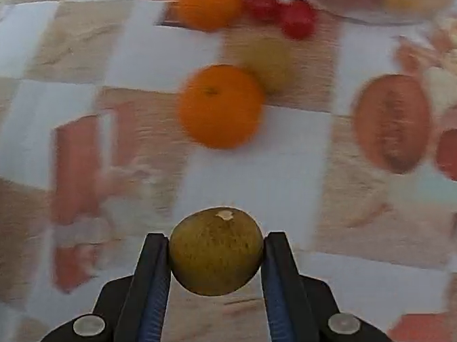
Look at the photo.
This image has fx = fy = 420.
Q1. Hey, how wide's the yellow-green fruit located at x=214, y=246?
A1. 0.025 metres

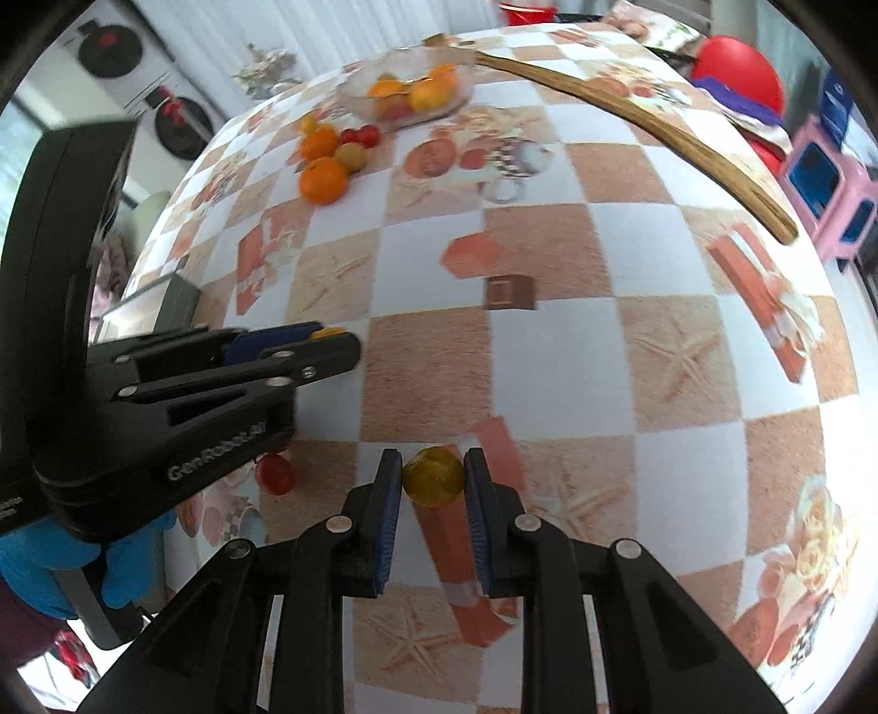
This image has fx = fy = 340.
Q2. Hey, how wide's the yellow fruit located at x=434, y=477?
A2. 0.022 metres

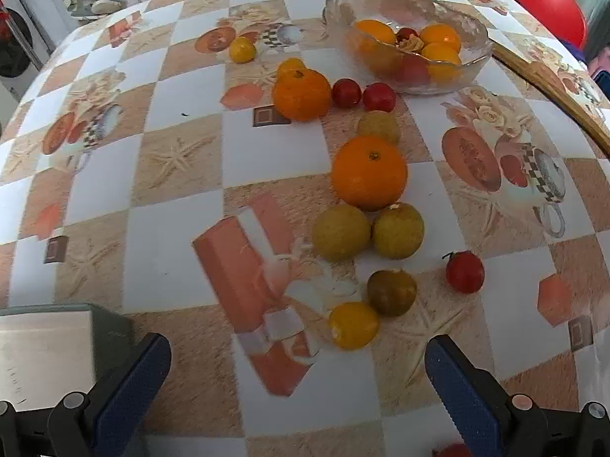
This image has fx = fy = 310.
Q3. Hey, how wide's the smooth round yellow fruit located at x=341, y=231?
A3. 0.028 metres

